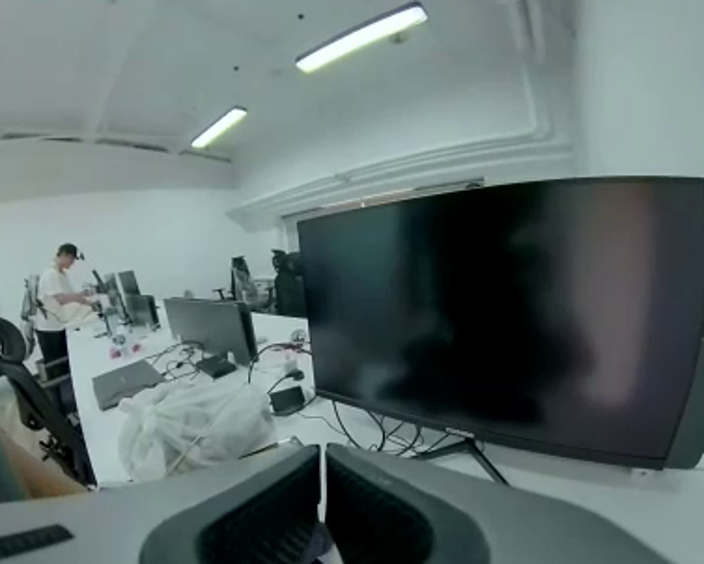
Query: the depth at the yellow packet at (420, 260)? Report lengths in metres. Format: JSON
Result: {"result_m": null}
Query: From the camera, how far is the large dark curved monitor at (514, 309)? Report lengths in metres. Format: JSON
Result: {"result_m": 0.34}
